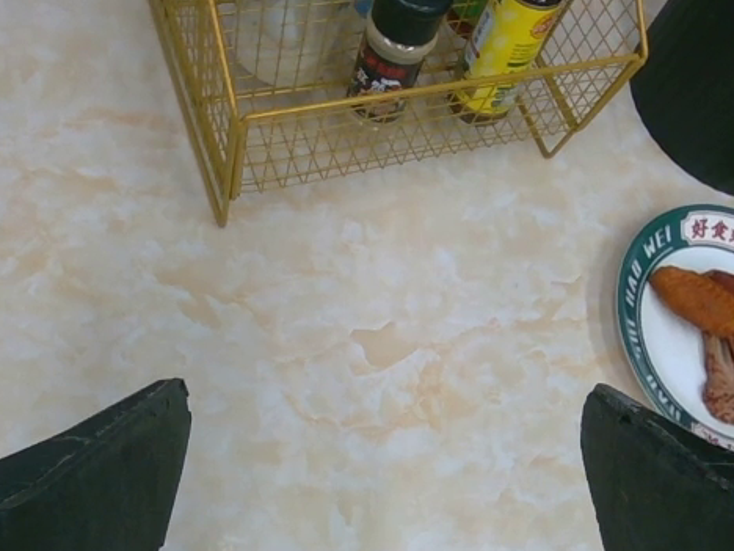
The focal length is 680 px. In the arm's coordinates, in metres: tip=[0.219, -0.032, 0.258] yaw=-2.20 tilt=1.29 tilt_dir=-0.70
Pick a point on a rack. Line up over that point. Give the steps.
Rack: at (281, 137)
Going straight down, the gripper lands at: (268, 524)
Gap right in the picture ~ -0.009 m
Gap up in the picture ~ 0.252 m
Picture right, in the arm's axes = (cos(yaw), sin(yaw)) = (cos(-2.20), sin(-2.20)) = (-0.589, -0.808)
Picture up, in the arm's axes = (-sin(yaw), cos(yaw)) = (0.808, -0.589)
Move = gap right * picture right + gap up * picture up = -0.009 * (-0.589, -0.808) + 0.252 * (0.808, -0.589) = (0.209, -0.141) m
Target = tip + move = (0.219, -0.032) + (0.209, -0.141) = (0.428, -0.173) m
Distance to move = sqrt(0.209**2 + (-0.141)**2) = 0.252 m
Lined up already (within 0.02 m)? 0.252 >= 0.02, so no
